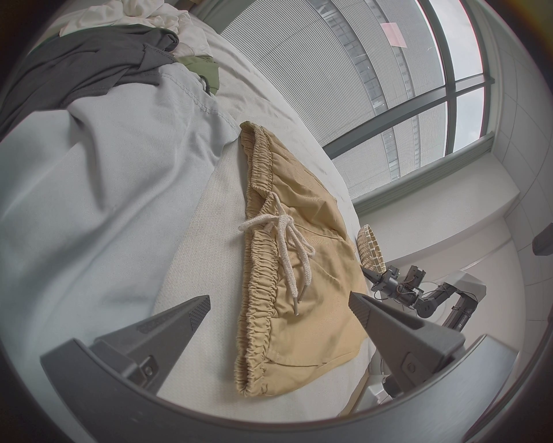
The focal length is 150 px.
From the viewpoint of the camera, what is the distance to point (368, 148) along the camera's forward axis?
4.113ft

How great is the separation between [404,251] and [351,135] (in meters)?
1.522

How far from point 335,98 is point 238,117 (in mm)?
1218

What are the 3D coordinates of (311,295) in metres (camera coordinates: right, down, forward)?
(0.043, 0.088, 0.164)

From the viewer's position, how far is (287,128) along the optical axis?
443 millimetres

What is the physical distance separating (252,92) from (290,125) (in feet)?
0.601

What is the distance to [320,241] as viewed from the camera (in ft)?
0.781

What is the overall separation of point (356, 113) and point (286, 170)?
1.415 meters

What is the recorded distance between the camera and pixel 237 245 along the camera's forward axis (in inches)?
5.42

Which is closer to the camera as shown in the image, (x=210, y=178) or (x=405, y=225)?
(x=210, y=178)

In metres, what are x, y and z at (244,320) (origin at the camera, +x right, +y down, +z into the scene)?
(-0.024, 0.076, 0.100)

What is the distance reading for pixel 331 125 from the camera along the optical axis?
45.79 inches

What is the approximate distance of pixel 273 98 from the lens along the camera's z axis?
0.501 meters

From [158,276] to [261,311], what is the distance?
7.6cm

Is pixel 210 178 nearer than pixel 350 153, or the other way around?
pixel 210 178

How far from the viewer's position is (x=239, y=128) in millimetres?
191

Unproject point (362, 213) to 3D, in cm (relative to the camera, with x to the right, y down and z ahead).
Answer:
(122.7, -11.8, 192.9)

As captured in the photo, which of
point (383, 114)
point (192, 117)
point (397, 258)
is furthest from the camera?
point (397, 258)

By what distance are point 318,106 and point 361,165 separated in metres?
0.785

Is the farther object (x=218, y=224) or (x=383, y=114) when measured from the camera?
(x=383, y=114)

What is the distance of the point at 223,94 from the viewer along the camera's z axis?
224 millimetres

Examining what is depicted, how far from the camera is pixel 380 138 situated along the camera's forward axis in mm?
1145

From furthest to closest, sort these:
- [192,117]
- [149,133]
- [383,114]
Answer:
[383,114], [192,117], [149,133]
